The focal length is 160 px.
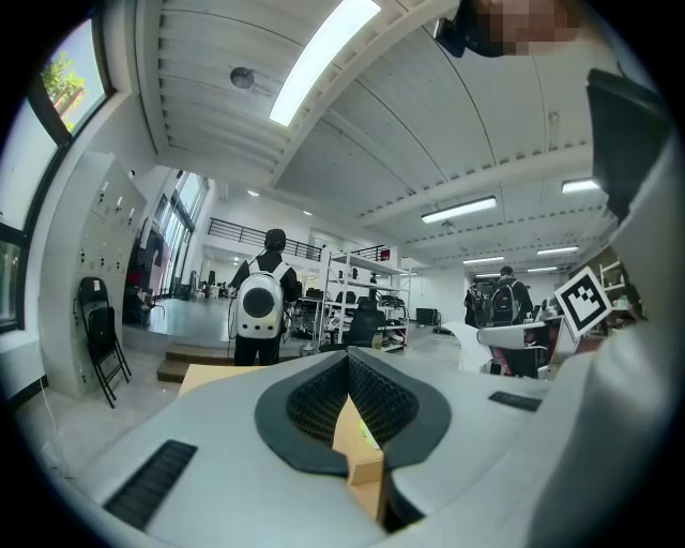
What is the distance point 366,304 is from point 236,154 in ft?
9.047

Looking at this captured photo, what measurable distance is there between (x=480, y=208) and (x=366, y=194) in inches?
67.16

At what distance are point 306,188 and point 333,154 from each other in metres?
0.872

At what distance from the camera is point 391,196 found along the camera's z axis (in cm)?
244.2

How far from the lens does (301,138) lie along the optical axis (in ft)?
4.396

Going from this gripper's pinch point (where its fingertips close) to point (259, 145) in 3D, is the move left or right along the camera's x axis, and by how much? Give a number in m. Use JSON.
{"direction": "left", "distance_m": 1.047}

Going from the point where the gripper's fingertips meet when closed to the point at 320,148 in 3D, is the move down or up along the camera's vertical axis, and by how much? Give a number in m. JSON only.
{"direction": "up", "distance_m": 1.535}

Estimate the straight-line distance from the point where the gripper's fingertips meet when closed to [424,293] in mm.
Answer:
6057

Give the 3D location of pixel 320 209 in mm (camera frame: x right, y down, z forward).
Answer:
(-413, -1121, 2747)

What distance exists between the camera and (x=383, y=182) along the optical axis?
84.59 inches

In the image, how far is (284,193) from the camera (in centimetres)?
231.6

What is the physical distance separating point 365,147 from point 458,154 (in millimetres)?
1103

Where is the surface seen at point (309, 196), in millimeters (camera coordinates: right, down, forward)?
(-579, -1298, 2584)

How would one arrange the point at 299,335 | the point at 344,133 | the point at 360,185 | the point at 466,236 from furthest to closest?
the point at 466,236 > the point at 299,335 > the point at 360,185 > the point at 344,133

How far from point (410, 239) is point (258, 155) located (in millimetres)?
3741

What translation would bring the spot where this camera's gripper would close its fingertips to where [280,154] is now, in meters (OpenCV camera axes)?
(-0.816, -1.569, 1.629)

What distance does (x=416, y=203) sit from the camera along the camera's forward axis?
7.514 feet

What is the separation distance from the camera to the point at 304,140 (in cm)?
154.0

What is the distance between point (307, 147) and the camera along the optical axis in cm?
163.5

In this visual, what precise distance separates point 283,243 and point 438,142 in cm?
192.5

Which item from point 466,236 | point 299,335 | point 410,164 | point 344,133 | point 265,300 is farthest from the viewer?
point 466,236

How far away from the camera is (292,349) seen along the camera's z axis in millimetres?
2191

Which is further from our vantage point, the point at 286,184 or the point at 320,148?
the point at 286,184

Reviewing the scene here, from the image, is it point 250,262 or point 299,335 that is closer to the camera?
point 250,262

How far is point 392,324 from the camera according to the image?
318.5cm

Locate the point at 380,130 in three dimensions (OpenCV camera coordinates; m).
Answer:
(0.376, -1.467, 1.330)
